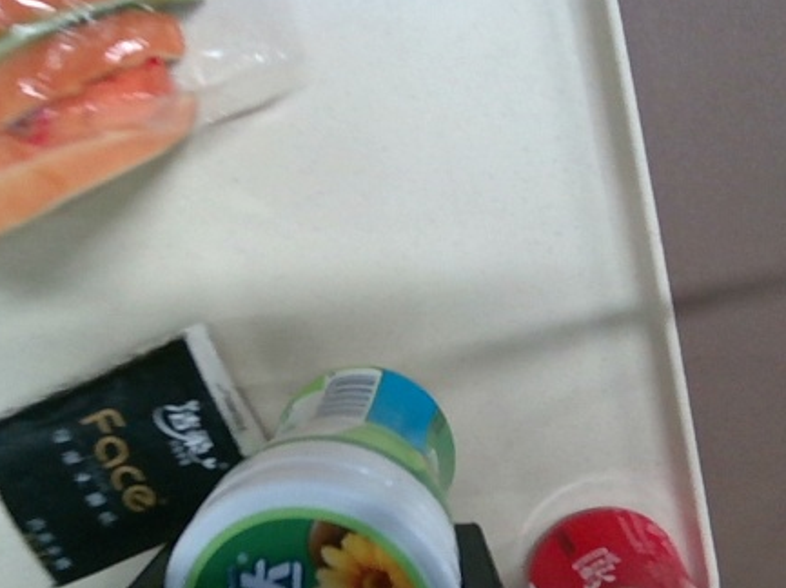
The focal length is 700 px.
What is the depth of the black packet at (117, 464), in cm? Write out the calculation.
Real size ≈ 7.3 cm
Edges: (9, 514), (237, 409)
Size in pixels = sqrt((237 - 9)^2 + (514 - 409)^2) = 251 px
Distance from the camera = focal length * real size / size in pixels = 700 * 7.3 / 251 = 20.4 cm
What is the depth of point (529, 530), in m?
0.233
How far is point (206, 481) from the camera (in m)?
0.202
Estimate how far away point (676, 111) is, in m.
0.210
